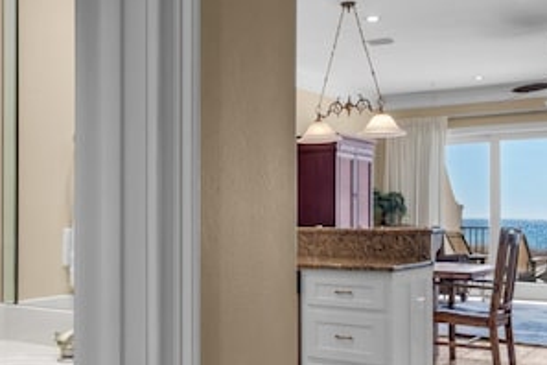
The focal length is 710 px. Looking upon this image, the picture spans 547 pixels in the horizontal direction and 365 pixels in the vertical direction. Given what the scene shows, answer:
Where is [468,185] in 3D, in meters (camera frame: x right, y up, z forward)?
(2.53, -0.05, 9.80)

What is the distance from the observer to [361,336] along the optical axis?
3497 mm

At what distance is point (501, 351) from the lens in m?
6.17

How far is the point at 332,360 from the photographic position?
11.7ft

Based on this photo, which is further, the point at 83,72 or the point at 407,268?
the point at 407,268

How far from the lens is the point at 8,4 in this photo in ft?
7.03

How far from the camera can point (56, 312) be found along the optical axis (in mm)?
2025

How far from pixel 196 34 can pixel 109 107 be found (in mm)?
168

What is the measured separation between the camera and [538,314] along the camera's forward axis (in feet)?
27.7

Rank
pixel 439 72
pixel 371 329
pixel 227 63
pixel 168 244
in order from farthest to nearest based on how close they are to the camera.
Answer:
pixel 439 72, pixel 371 329, pixel 227 63, pixel 168 244

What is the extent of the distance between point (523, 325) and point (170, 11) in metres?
7.30

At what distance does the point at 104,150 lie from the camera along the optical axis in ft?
3.36

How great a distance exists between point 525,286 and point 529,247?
50 cm

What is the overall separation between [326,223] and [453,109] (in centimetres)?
315

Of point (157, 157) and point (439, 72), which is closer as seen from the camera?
point (157, 157)

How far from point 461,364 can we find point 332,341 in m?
2.29

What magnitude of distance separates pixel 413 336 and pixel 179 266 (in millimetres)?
2827

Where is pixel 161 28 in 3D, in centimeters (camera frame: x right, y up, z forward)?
(-16, 22, 101)

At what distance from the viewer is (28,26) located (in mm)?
2132

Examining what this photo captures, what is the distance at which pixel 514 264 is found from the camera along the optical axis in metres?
5.28

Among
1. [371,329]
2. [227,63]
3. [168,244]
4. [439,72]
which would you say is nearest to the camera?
[168,244]

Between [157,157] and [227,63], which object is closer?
[157,157]

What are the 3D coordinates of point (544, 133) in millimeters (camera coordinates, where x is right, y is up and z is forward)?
(3297, 589, 9343)
